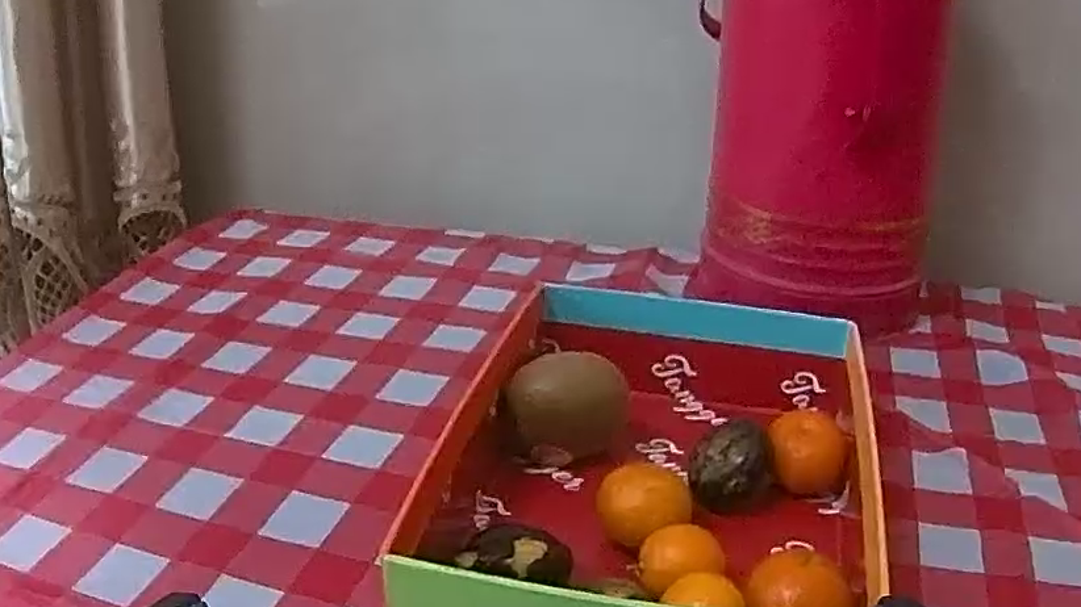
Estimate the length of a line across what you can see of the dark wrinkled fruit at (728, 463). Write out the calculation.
Real span ≈ 3.6 cm
Edges: (718, 427), (741, 508)
Apparent span = √((741 − 718)² + (508 − 427)²) = 84 px
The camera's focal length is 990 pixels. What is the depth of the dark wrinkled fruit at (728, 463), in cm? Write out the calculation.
Distance = focal length × real span ÷ apparent span = 990 × 3.6 ÷ 84 = 42.4 cm
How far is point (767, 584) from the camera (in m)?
0.340
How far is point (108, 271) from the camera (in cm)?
77.1
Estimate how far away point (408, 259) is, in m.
0.692
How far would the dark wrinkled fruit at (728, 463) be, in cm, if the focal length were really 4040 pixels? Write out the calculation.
Distance = focal length × real span ÷ apparent span = 4040 × 3.6 ÷ 84 = 173.1 cm
